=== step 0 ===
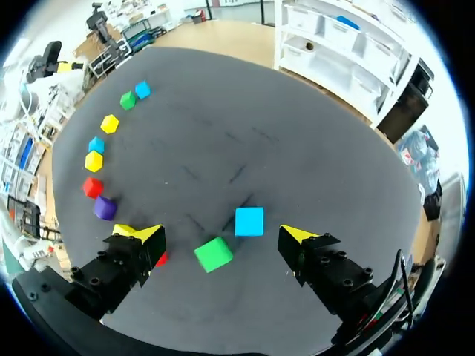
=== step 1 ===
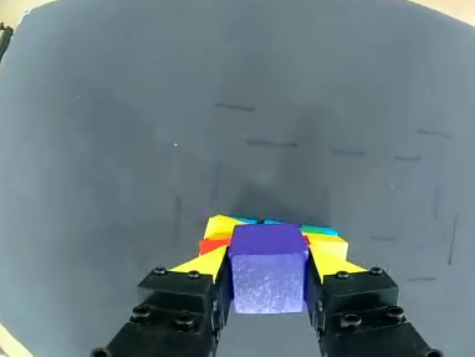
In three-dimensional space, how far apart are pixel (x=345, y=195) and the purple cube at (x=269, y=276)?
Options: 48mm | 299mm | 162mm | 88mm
162mm

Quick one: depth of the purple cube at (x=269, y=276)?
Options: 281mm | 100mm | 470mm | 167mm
100mm

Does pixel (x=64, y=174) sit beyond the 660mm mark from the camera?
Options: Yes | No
No

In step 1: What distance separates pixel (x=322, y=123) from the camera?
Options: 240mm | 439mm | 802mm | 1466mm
240mm

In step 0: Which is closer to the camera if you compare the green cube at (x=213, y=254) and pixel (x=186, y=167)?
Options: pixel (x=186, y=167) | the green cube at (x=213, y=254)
the green cube at (x=213, y=254)

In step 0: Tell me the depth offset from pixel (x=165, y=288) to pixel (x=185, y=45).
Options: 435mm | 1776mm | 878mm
1776mm

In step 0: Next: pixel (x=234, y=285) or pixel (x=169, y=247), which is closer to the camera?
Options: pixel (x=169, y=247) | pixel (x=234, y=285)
pixel (x=234, y=285)

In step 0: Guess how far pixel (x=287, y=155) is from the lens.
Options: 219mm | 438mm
219mm

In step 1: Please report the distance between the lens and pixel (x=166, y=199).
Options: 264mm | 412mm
264mm

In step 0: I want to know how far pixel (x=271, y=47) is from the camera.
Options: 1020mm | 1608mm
1608mm

